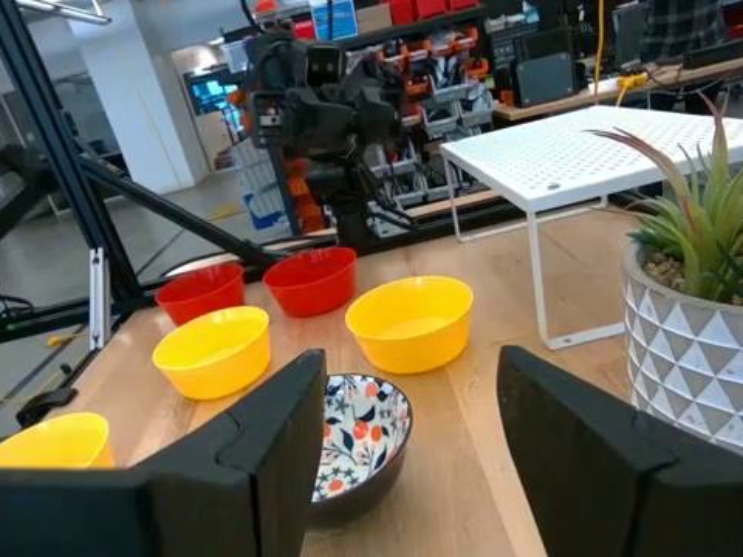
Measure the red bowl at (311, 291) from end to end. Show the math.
Real size ≈ 10.1 cm
Endpoints: (273, 292), (355, 272)
Apparent size = √((355 - 273)² + (292 - 272)²) = 84 px
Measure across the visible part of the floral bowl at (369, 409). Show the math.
Real size ≈ 9.0 cm
Endpoints: (354, 518), (373, 378)
Apparent size = √((373 - 354)² + (518 - 378)²) = 141 px
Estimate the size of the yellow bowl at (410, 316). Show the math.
Real size ≈ 11.3 cm
Endpoints: (347, 324), (469, 324)
Apparent size = 469 - 347 = 122 px
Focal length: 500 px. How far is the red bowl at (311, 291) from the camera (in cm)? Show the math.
Depth = focal length · real size / apparent size = 500 · 10.1 / 84 = 60.1 cm
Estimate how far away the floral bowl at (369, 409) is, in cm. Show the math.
Depth = focal length · real size / apparent size = 500 · 9.0 / 141 = 31.9 cm
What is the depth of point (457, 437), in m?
0.357
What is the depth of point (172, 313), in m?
0.613
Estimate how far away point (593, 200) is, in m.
0.726
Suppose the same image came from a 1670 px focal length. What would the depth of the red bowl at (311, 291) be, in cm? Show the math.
Depth = focal length · real size / apparent size = 1670 · 10.1 / 84 = 200.8 cm
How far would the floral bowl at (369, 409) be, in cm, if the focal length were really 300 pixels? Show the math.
Depth = focal length · real size / apparent size = 300 · 9.0 / 141 = 19.1 cm
